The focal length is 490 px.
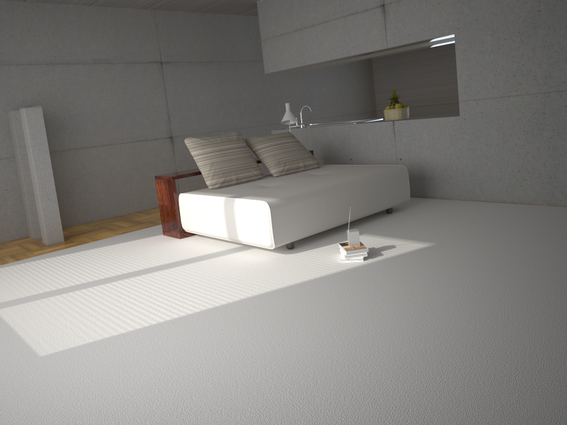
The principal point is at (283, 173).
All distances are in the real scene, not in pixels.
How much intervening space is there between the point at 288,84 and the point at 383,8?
3.69 meters

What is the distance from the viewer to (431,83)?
1050cm

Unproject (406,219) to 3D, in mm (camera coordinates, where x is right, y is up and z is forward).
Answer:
(1320, -500, 5243)

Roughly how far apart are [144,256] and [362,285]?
244cm

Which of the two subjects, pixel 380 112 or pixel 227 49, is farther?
pixel 380 112

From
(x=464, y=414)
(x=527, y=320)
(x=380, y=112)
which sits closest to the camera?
(x=464, y=414)

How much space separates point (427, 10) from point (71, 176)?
5309mm

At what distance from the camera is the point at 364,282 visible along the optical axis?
139 inches

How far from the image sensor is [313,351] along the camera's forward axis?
8.56ft

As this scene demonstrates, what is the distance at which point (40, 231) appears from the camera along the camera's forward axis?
254 inches

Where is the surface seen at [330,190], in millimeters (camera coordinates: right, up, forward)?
(467, -171, 4833)

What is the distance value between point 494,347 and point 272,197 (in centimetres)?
246

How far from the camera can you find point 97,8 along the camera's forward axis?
7.24 m

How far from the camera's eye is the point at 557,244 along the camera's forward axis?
389 centimetres

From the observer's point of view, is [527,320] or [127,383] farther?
[527,320]

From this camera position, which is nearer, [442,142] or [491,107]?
[491,107]

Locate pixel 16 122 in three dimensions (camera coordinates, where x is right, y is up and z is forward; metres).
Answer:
(-3.40, 0.65, 6.24)

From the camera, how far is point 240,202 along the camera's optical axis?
15.1 ft

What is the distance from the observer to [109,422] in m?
2.17

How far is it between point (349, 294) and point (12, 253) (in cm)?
437

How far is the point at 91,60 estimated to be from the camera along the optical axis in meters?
7.20

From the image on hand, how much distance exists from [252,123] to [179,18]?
7.44 ft

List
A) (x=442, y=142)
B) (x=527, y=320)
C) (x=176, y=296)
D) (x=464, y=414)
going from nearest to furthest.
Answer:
(x=464, y=414)
(x=527, y=320)
(x=176, y=296)
(x=442, y=142)
